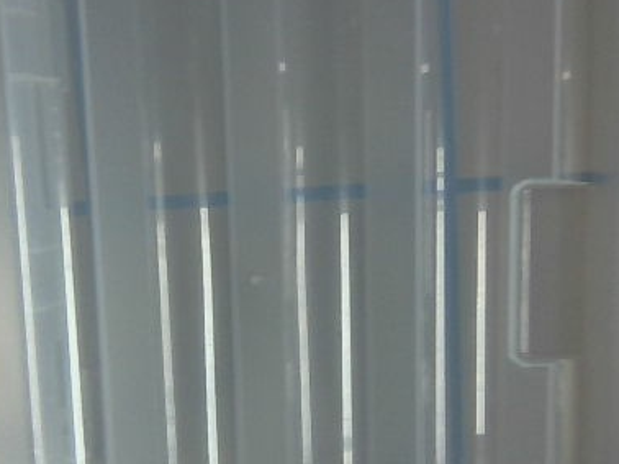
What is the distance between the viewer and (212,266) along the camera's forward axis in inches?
20.84

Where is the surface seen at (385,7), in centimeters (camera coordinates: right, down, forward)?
(5.1, -15.0, 51.3)

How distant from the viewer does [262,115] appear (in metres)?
0.518

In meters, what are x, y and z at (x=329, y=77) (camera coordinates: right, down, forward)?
(0.014, -0.104, 0.517)

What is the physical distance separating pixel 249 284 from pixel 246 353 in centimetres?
5.0

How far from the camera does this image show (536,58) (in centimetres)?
52.3

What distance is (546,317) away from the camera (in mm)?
547

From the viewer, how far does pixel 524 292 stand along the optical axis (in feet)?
1.784

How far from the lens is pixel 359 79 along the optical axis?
519mm

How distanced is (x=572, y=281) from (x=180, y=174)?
0.286 meters

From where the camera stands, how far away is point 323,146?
0.523 metres

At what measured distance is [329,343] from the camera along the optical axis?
541 millimetres

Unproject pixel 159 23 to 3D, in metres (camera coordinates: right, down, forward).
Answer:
(-0.100, -0.138, 0.506)

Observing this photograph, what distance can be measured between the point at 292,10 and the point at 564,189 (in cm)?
22.5

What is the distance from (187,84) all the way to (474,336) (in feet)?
0.876

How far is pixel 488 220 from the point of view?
0.536 meters

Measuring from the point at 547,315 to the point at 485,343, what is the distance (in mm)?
49

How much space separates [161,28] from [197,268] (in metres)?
0.163
